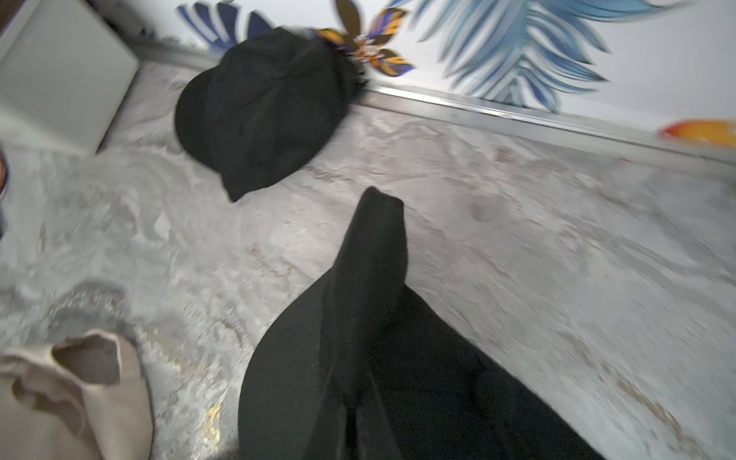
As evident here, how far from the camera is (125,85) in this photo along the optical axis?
1.270 ft

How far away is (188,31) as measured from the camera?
409mm

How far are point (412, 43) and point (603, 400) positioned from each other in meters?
0.375

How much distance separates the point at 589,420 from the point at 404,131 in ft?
1.029

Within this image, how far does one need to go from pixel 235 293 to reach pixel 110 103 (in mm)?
339

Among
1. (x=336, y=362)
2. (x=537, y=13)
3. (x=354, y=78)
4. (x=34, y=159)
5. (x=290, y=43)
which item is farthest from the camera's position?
(x=34, y=159)

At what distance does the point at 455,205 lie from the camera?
0.303 metres

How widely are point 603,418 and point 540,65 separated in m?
0.312

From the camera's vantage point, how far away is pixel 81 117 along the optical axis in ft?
1.114

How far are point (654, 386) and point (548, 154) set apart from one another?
0.710 ft

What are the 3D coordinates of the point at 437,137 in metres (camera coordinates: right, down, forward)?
(0.082, -0.104, 0.328)

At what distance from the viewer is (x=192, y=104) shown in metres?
0.351

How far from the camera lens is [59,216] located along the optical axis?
1.140 ft

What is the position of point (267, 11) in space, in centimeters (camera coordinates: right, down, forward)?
(-12.9, -26.0, 33.2)

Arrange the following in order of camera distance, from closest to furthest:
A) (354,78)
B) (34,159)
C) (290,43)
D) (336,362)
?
(336,362)
(290,43)
(354,78)
(34,159)

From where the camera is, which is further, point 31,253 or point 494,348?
point 31,253

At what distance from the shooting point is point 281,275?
299 mm

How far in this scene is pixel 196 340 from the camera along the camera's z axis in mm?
289

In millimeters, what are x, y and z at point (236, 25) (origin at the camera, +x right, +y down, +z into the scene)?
(-188, -271, 369)

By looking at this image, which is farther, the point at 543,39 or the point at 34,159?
the point at 34,159

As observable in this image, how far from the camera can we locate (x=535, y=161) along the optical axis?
0.309 m

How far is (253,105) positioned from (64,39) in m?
0.274

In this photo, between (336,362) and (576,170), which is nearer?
(336,362)
